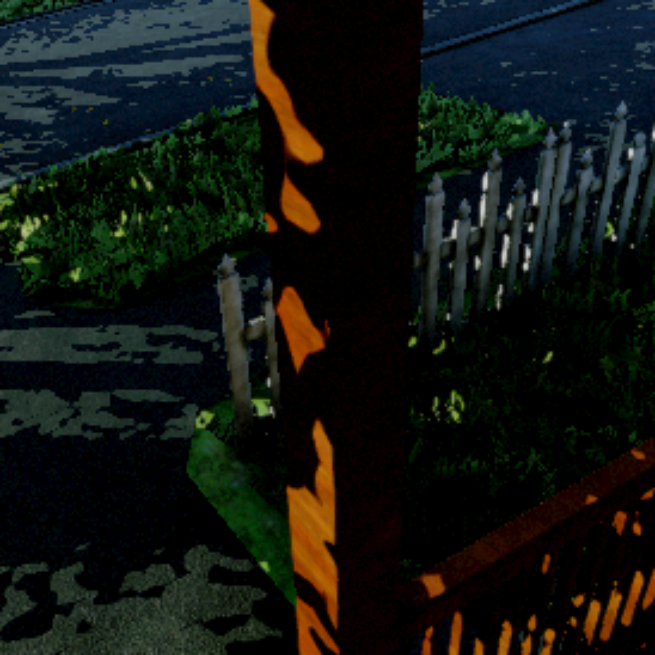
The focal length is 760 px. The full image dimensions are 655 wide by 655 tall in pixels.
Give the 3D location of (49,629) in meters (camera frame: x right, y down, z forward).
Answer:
(-1.14, 1.23, 2.98)

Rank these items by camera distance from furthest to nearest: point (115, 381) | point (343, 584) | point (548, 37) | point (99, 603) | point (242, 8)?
1. point (242, 8)
2. point (548, 37)
3. point (115, 381)
4. point (99, 603)
5. point (343, 584)

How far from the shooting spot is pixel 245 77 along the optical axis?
30.0 feet

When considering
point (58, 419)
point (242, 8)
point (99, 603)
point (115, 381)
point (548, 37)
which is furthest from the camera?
point (242, 8)

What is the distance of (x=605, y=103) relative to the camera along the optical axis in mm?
7430

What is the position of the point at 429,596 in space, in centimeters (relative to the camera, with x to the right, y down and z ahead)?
(18, 52, 157)

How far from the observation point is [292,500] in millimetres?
1282

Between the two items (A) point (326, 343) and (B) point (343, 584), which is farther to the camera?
(B) point (343, 584)

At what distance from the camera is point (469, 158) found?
664cm

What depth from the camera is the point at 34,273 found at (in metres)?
5.41

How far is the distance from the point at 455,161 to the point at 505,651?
518 cm

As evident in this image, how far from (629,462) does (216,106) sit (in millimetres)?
7383

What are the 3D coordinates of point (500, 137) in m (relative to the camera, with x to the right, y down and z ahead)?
(1.35, -1.56, 6.64)

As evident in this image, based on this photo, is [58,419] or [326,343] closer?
[326,343]

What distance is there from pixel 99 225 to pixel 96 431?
2.34 metres

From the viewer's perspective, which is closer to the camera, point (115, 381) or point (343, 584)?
point (343, 584)

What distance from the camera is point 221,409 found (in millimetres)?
4132

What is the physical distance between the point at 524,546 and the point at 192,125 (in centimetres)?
671

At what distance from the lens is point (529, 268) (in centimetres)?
455

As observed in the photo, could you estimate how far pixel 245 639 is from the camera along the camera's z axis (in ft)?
9.69

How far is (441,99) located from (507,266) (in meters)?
3.83

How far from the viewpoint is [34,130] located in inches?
320

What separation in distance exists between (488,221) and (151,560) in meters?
2.37
